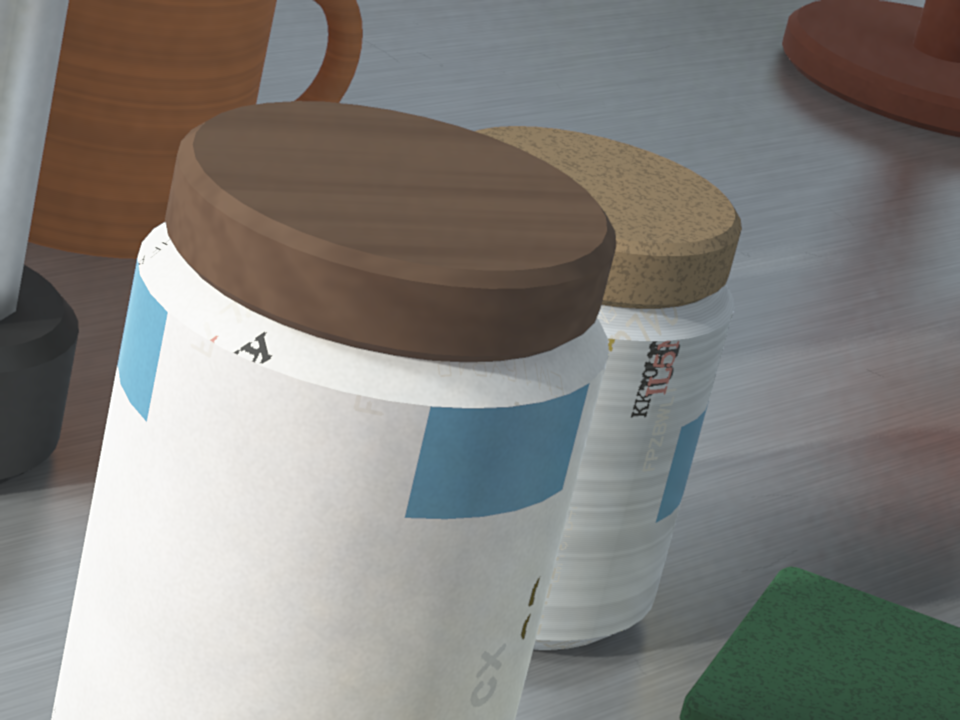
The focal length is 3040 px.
[request] Ranking the spot at (580, 490) and the spot at (91, 257) by distance from the camera, which comes out farther? Format: JSON
[reply] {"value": "spot at (91, 257)"}
[request] Ranking the jar at (340, 426) and the spot at (929, 66) by distance from the camera, which comes out farther? Format: JSON
[reply] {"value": "spot at (929, 66)"}
[request] Ranking the spot at (362, 135) and the spot at (272, 71) by distance from the camera, which comes out farther? Format: JSON
[reply] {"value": "spot at (272, 71)"}
[request] Find the distance between the spot at (507, 394) and the camera. Give it in inches. Format: JSON
[reply] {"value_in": 17.8}
[request] Checking: how far is the spot at (460, 486) from my camera right now in inches? Format: JSON
[reply] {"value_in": 17.8}
